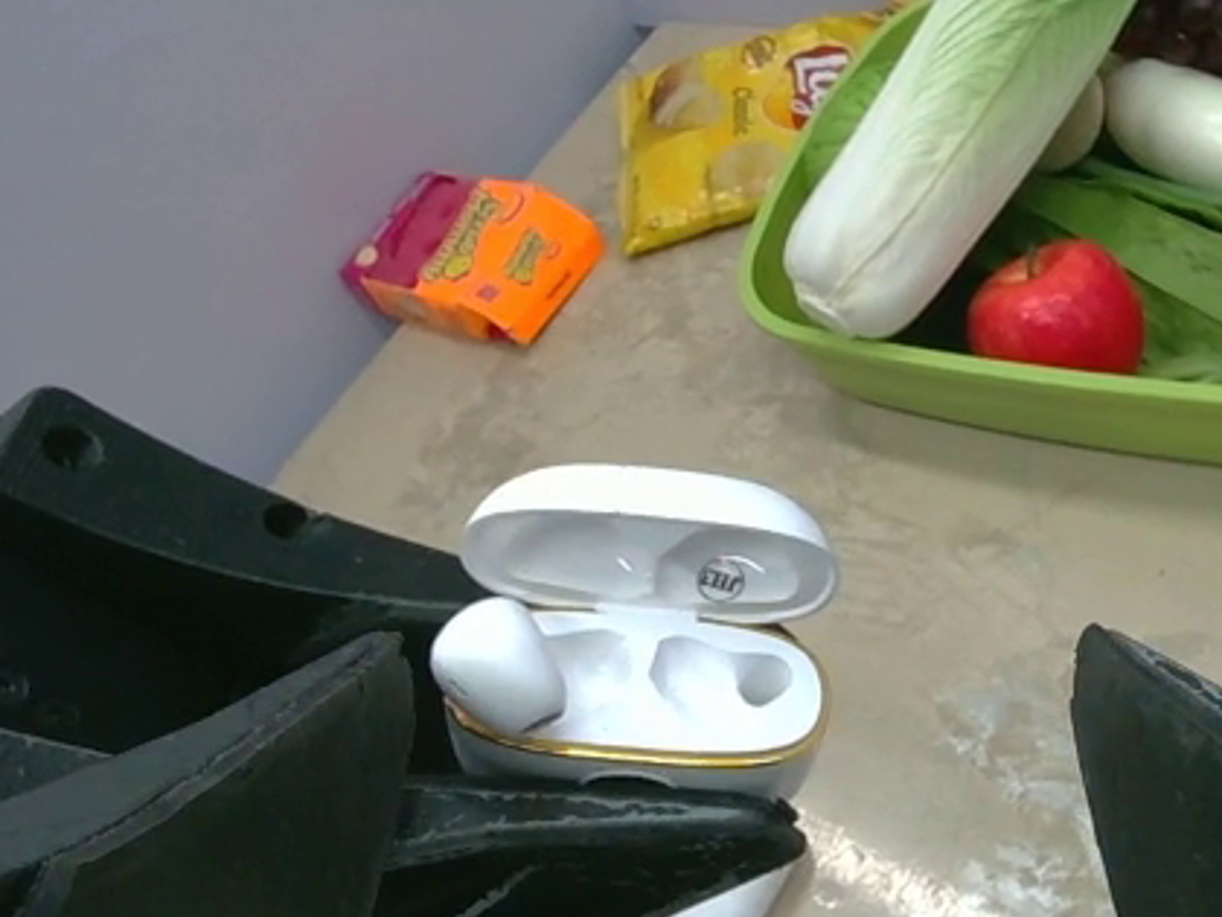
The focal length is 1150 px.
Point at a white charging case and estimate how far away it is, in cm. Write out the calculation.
Location: (656, 574)
Opposite edges: (633, 777), (656, 469)
Size in the image = √((656 - 633)² + (777 - 469)²) = 309 px
True size ≈ 4.2 cm
Depth = focal length × true size / size in the image = 1150 × 4.2 / 309 = 15.6 cm
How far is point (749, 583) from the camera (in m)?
0.165
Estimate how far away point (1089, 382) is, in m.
0.470
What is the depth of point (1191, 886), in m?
0.108
